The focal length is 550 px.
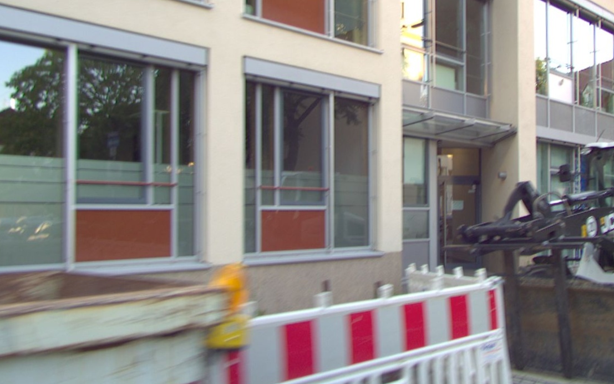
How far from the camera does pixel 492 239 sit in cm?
514

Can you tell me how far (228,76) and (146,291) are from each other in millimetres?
2828

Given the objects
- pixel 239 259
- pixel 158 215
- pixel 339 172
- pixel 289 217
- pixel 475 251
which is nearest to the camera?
pixel 475 251

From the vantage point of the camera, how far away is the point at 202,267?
7.00m

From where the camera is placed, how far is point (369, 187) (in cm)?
905

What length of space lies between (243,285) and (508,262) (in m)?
3.50

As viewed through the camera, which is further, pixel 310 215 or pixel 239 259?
pixel 310 215

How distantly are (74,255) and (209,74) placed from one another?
2675mm

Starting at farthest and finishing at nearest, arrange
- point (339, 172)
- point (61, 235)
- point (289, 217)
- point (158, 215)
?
point (339, 172) > point (289, 217) > point (158, 215) > point (61, 235)

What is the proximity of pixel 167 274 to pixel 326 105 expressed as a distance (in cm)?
352

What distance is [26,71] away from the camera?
27.4 ft

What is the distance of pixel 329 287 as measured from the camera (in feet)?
26.9

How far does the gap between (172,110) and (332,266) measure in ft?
10.4

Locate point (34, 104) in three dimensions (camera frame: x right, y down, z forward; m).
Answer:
(-5.16, -1.61, 10.69)

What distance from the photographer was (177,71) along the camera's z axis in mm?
7139

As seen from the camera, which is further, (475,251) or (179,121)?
(179,121)

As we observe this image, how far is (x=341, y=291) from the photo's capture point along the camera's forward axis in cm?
833

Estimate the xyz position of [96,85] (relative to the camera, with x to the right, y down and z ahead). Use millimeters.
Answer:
(-3459, -1681, 9245)

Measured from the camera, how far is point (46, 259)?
605 cm

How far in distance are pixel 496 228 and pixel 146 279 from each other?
399cm

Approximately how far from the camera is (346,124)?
9.92 meters

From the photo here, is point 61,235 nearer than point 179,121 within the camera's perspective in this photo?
Yes

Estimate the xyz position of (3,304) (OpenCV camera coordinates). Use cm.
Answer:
(-301, 108, 558)
